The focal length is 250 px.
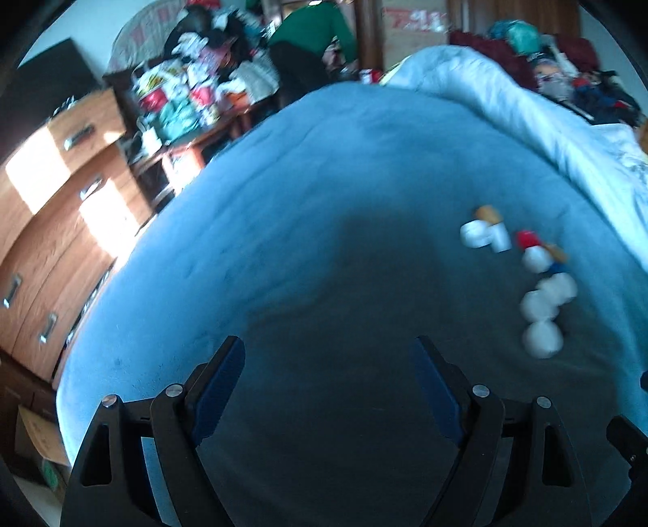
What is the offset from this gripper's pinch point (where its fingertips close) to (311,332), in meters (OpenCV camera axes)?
(-0.009, 0.005, 0.039)

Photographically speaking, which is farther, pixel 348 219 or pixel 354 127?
pixel 354 127

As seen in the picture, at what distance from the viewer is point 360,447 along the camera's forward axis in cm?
11.7

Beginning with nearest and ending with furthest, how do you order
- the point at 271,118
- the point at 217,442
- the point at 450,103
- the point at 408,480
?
the point at 408,480, the point at 217,442, the point at 271,118, the point at 450,103

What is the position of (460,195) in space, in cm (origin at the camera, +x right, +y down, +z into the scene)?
(17.5, -10.2, 27.4)

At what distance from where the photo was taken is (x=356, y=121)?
1.515ft

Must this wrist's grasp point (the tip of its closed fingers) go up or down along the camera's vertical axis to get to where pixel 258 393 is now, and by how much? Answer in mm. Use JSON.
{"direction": "down", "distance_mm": 40}

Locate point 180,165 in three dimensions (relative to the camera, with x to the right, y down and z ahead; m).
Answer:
(-0.623, -0.474, 0.872)

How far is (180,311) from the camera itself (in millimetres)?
186

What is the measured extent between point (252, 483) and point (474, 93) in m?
1.01

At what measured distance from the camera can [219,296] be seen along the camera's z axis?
19.3cm

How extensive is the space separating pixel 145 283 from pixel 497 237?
0.37m

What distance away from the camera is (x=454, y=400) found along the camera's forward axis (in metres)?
0.07

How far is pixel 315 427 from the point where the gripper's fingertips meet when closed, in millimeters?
55

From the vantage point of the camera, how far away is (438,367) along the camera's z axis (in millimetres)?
84

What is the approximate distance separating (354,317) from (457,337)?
0.253 feet

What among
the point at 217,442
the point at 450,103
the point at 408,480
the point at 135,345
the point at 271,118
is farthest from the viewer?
the point at 450,103

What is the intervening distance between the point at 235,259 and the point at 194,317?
67mm

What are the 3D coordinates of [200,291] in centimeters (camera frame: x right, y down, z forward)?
(-10.8, 1.4, 19.8)

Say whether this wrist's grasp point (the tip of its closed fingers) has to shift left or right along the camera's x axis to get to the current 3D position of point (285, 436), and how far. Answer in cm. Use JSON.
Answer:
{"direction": "left", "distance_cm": 2.3}

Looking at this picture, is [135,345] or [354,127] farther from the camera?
[354,127]

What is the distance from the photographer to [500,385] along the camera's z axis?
12.7cm

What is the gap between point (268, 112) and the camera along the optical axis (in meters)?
1.32

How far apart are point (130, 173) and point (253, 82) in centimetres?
87.8

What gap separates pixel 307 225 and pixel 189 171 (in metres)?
0.94

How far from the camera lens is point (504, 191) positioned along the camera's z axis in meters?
0.29

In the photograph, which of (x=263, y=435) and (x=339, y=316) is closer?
(x=263, y=435)
